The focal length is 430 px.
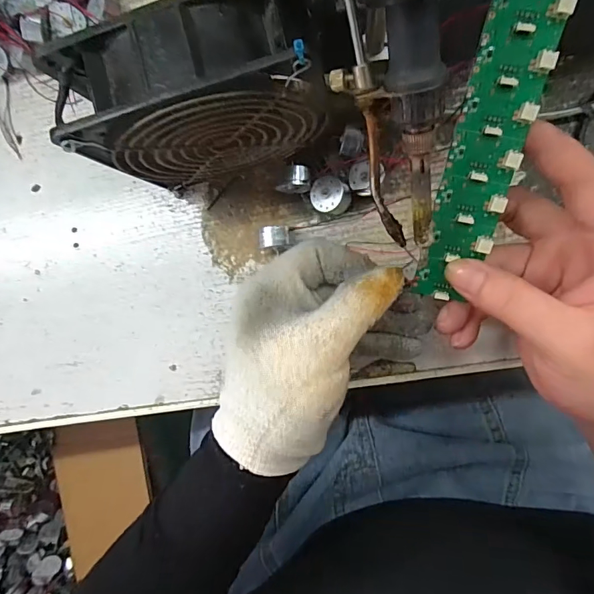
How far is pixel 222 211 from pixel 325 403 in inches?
6.19

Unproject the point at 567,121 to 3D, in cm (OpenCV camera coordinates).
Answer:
(16.6, -10.8, 26.0)

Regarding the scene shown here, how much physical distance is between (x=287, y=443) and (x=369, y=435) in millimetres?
212

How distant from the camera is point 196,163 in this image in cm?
25.0

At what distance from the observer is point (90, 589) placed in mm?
282

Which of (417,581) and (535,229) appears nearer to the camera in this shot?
(535,229)

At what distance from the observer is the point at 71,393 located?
1.045 feet

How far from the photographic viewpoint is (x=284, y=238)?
27.1cm

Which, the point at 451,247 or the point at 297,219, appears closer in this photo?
the point at 451,247

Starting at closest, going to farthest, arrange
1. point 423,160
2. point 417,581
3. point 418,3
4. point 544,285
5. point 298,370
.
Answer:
point 418,3, point 423,160, point 298,370, point 544,285, point 417,581

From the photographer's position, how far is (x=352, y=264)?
222 mm

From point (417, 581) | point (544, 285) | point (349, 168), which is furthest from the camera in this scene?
point (417, 581)

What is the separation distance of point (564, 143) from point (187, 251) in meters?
0.23

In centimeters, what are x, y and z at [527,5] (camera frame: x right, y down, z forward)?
(9.2, -11.7, 16.8)

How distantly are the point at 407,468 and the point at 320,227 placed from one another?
0.22 metres

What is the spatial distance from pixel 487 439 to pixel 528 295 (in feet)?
0.78

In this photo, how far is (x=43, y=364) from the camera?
0.32 meters

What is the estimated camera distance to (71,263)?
0.31m

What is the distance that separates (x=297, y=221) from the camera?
288 mm

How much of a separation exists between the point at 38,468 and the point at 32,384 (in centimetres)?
25.4

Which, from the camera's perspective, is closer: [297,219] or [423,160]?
[423,160]

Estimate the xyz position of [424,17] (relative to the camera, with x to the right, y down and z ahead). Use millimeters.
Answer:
(43, -95, 142)

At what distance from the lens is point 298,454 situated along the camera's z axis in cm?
20.9
